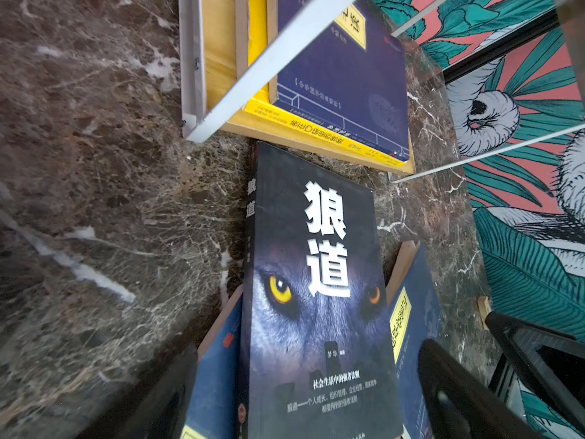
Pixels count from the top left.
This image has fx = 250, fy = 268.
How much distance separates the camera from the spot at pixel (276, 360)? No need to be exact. 158mm
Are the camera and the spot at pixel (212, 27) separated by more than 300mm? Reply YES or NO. NO
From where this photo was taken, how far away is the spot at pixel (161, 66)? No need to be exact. 173mm
